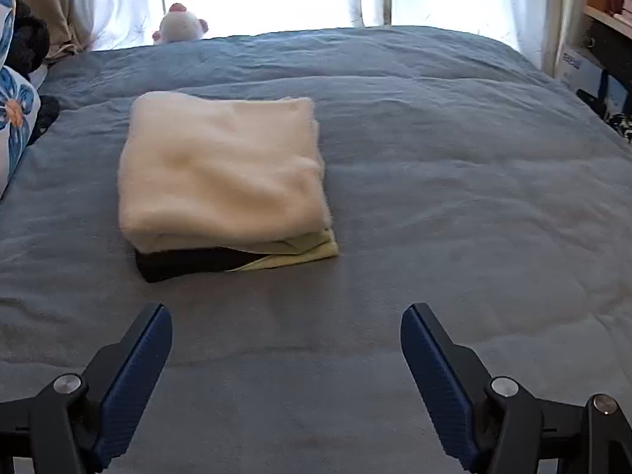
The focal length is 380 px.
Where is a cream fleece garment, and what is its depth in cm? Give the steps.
Pixel: (210, 173)
Opposite edges: (119, 174), (322, 162)
Size in the image = sqrt((322 - 119)^2 + (174 - 162)^2) = 203 px
Physical size: about 27.3 cm
Depth = focal length * physical size / size in the image = 380 * 27.3 / 203 = 51.1 cm
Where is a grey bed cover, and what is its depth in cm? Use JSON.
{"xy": [285, 462], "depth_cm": 30.5}
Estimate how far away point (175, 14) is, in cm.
113.9
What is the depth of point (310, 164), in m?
0.490
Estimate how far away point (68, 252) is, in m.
0.509
